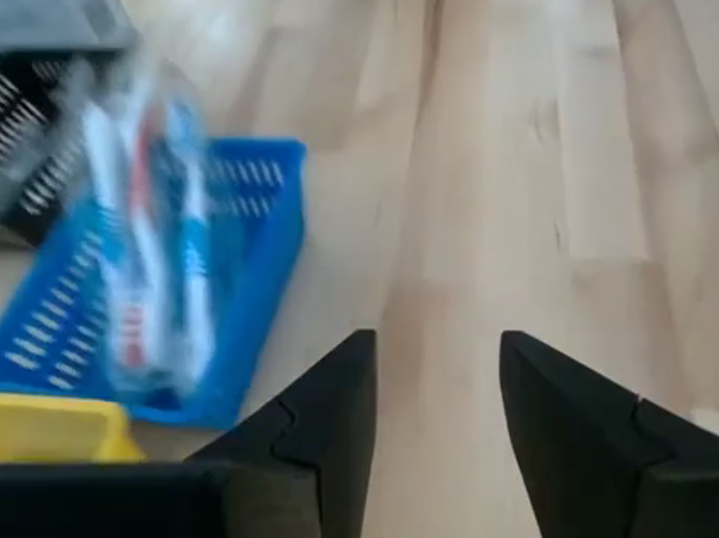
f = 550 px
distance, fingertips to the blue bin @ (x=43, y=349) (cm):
23
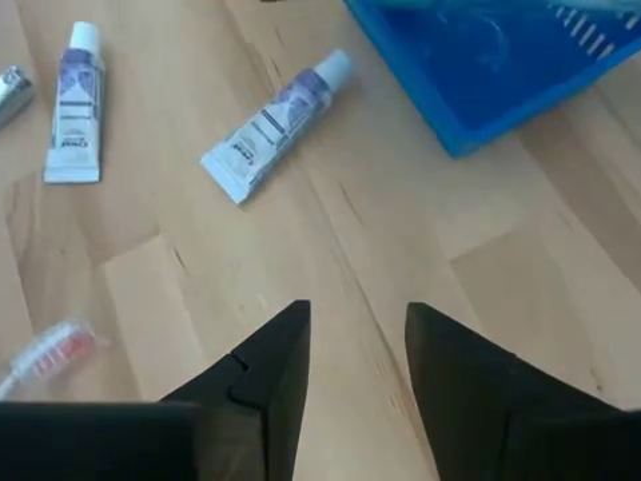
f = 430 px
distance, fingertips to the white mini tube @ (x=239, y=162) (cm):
16
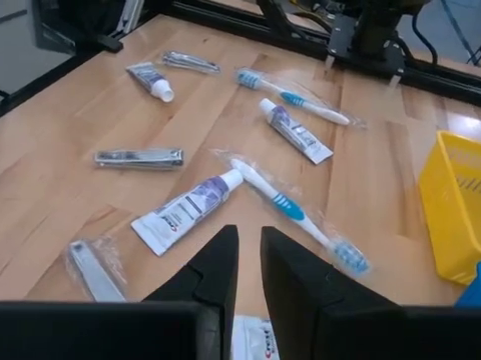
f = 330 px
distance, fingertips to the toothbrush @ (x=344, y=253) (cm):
17
